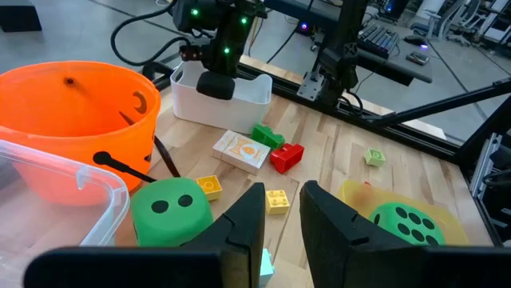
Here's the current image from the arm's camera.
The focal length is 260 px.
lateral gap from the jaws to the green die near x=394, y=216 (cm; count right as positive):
17
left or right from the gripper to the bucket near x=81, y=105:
left
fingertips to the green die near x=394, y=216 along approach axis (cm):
20
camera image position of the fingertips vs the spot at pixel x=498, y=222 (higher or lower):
higher
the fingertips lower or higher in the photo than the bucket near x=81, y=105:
lower
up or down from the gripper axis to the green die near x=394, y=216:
down
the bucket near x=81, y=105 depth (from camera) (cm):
38
